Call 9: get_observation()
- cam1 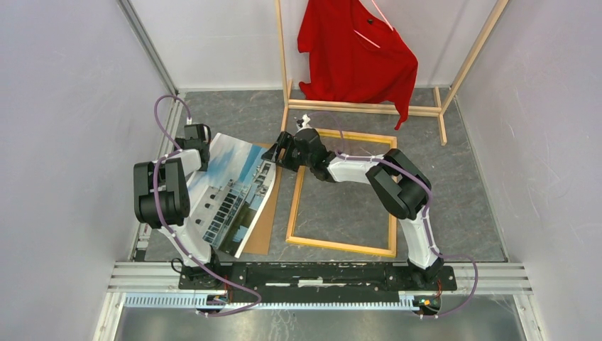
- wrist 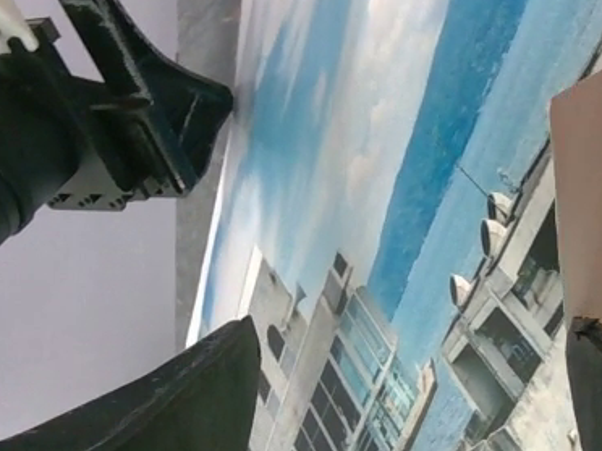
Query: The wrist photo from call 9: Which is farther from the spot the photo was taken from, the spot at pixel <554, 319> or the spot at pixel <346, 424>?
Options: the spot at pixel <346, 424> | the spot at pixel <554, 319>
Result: the spot at pixel <346, 424>
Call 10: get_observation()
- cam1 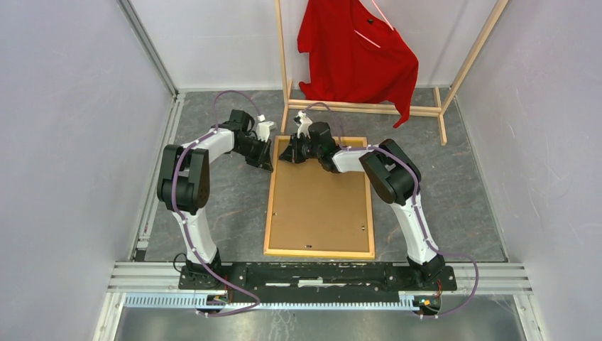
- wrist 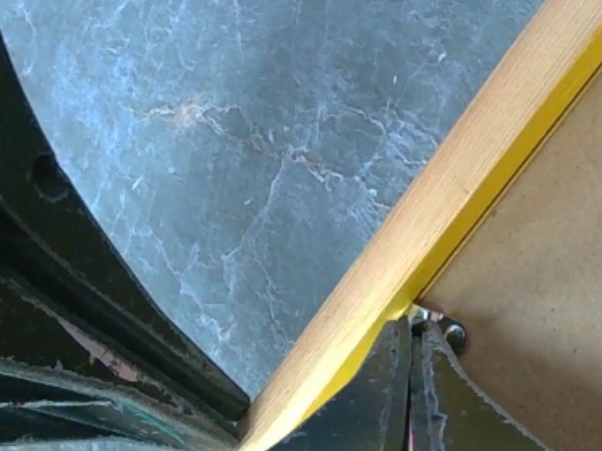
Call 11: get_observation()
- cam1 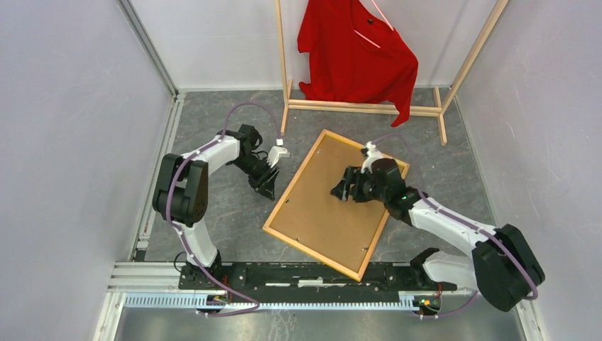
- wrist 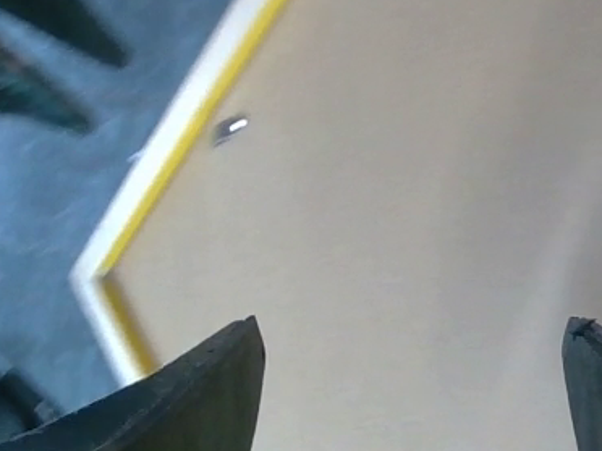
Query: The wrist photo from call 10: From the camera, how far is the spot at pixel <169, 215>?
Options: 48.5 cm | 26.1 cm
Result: 26.1 cm
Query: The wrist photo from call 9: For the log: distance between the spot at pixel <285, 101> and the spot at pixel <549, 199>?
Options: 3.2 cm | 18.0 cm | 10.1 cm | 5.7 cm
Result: 18.0 cm
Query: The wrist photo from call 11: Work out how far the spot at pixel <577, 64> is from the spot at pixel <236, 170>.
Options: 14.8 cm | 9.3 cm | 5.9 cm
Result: 14.8 cm
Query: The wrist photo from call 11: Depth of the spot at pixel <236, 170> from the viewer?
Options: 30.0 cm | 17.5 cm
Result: 30.0 cm
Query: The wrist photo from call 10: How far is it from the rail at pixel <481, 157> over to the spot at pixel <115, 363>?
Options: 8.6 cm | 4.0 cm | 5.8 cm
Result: 8.6 cm
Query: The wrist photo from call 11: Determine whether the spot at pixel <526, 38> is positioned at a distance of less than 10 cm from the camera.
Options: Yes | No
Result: No
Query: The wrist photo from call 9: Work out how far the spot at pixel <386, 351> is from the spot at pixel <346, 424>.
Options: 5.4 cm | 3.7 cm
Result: 5.4 cm
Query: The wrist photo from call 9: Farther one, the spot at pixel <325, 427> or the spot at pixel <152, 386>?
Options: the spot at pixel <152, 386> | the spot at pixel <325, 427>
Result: the spot at pixel <325, 427>
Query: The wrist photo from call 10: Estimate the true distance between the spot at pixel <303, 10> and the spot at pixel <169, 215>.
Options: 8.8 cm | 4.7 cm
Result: 8.8 cm
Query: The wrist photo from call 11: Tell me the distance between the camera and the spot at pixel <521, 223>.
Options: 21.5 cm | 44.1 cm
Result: 21.5 cm
